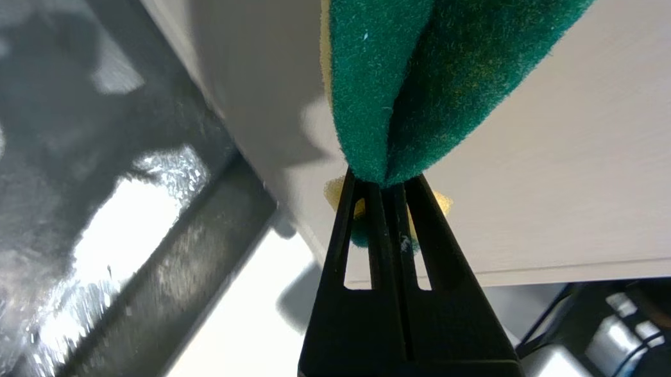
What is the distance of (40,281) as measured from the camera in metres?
0.431

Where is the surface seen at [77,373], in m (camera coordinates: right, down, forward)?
(-0.268, 0.192, 0.442)

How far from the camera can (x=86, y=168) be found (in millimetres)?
446

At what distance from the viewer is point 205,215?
19.51 inches

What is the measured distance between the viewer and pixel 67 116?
437 millimetres

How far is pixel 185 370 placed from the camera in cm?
32.2

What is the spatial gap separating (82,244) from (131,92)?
0.560 ft

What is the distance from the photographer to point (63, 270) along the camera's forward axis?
439 mm

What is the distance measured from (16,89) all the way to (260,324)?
1.108ft

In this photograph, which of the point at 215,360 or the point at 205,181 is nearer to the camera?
the point at 215,360

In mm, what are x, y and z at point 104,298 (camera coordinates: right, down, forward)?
(-248, 118, 456)

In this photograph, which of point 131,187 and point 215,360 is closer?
point 215,360

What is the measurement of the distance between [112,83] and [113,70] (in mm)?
13

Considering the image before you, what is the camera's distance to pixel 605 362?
1.512 feet

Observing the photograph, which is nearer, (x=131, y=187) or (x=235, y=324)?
(x=235, y=324)

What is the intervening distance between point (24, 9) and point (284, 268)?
368 mm

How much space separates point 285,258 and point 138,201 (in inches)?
8.29

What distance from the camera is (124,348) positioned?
457 mm

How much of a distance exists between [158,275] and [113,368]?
105 millimetres

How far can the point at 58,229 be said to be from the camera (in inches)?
17.20

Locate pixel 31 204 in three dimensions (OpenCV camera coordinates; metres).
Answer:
(-0.305, 0.016, 0.426)
